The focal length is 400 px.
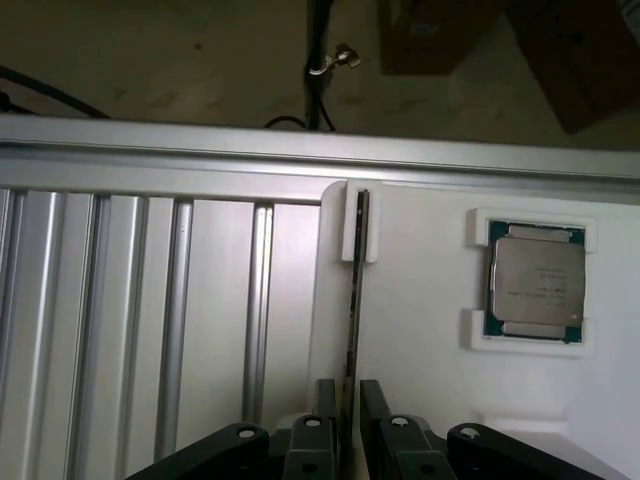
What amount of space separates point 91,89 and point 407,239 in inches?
45.30

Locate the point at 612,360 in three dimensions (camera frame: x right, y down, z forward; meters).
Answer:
(0.139, 0.055, 0.184)

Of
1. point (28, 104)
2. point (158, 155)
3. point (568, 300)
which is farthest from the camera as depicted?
point (28, 104)

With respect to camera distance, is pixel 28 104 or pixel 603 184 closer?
pixel 603 184

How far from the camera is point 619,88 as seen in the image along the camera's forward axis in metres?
0.91

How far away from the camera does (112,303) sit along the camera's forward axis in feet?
0.61

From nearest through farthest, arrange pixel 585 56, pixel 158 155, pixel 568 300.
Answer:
pixel 568 300
pixel 158 155
pixel 585 56

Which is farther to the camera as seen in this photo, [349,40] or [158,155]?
[349,40]

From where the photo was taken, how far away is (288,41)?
3.568 feet

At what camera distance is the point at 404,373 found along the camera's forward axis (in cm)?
18.0

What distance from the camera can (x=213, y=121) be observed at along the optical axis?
104.5cm

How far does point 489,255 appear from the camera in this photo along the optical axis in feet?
0.59

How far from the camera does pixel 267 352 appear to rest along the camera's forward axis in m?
0.19

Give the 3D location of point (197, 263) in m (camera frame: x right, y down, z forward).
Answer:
(-0.059, 0.009, 0.190)

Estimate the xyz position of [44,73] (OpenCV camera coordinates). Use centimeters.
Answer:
(-73.5, -45.8, 104.1)

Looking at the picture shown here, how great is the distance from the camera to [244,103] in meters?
1.06

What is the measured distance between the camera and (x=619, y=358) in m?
0.18

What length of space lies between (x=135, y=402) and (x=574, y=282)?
20.8 cm

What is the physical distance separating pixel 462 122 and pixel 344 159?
1.01 meters

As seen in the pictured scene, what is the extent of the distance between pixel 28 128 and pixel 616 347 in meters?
0.30

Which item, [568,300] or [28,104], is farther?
[28,104]

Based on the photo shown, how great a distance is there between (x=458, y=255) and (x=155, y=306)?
0.480 feet

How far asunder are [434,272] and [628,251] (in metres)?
0.10
